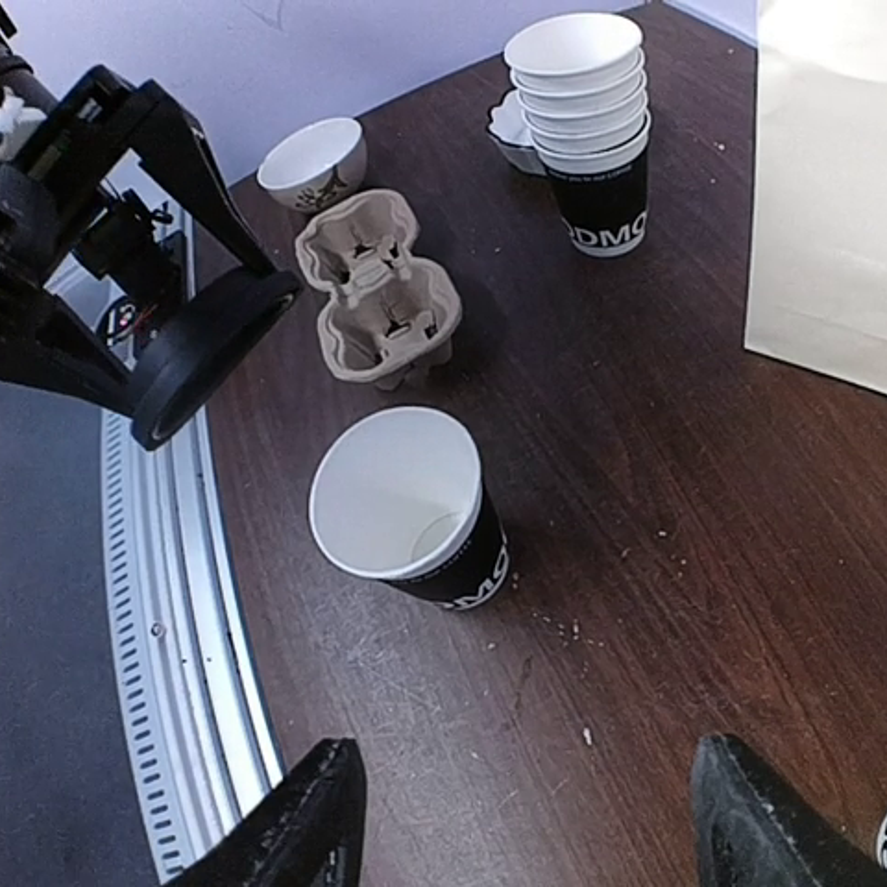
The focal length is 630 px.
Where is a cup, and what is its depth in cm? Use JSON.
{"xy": [403, 516], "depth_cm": 29.6}
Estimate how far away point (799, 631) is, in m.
0.313
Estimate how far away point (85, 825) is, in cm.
32.9
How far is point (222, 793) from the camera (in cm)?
33.1
